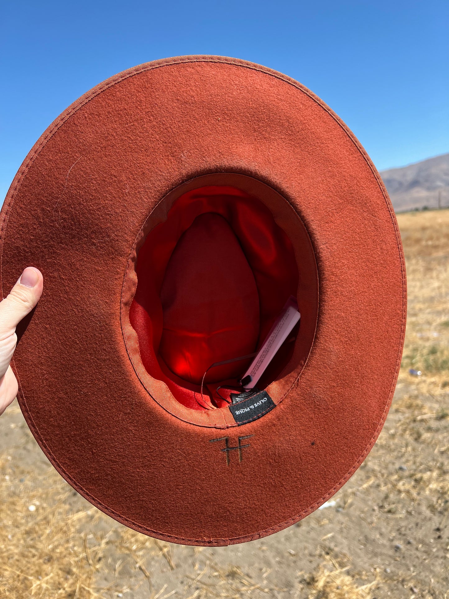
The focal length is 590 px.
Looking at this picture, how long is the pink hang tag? The longest side of the pink hang tag is approximately 8.7 centimetres.
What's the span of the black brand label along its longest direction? Measured end to end, the black brand label is approximately 3.3 centimetres.
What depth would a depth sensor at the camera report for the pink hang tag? The pink hang tag is at a depth of 50.3 centimetres.
